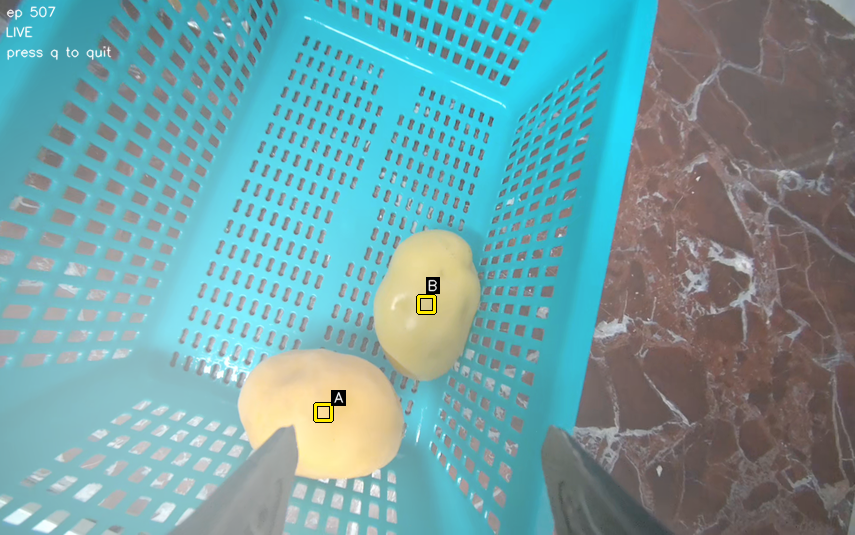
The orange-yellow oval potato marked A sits 2.8 inches from the gripper's fingertips.
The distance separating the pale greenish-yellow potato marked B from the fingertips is 3.5 inches.
